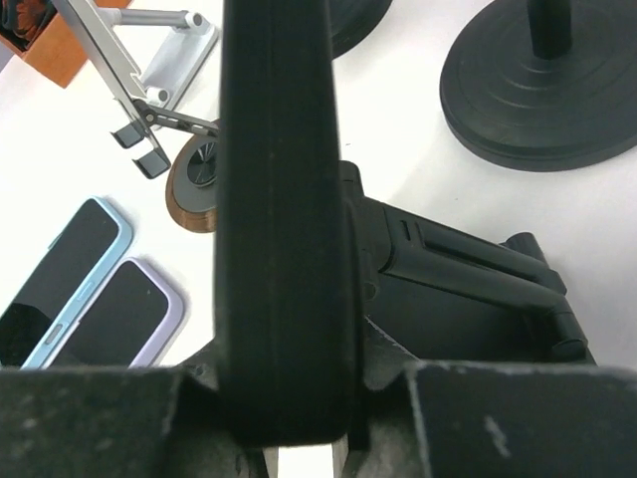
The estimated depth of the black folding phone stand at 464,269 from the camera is 14.1 cm.
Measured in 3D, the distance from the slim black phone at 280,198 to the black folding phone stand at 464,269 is 9.4 cm.
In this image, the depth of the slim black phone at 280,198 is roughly 6.5 cm.
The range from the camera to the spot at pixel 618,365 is 16.7 cm.
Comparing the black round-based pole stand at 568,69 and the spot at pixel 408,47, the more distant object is the spot at pixel 408,47.
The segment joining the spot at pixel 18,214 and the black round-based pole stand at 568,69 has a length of 48.1 cm.
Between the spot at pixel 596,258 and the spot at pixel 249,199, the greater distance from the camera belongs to the spot at pixel 596,258.
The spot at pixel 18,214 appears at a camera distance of 42.7 cm.
